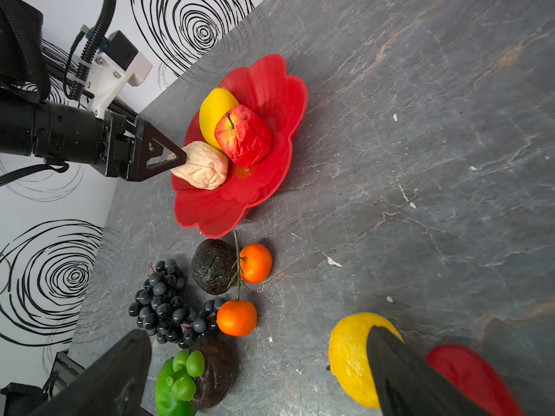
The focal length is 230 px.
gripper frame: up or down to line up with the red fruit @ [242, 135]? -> In gripper coordinates, pointing straight at the red fruit @ [242, 135] requires the gripper to move up.
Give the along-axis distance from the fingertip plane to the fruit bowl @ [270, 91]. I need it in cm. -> I'd say 31.6 centimetres.
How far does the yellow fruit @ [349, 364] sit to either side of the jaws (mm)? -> I'd say 62 millimetres right.
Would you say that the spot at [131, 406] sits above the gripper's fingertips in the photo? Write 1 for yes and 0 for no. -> 0.
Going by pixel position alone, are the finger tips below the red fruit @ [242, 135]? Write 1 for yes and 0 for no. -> 1.
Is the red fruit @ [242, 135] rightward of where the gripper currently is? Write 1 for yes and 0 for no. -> 0
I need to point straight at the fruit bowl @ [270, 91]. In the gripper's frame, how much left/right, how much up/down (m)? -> The gripper should go 0.024 metres right and 0.075 metres up.
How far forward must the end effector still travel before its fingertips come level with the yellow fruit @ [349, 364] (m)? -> 0.031 metres or so.
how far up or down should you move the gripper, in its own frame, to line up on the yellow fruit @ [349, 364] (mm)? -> The gripper should go 69 millimetres down.
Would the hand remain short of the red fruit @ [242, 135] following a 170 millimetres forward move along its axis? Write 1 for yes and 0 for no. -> 1
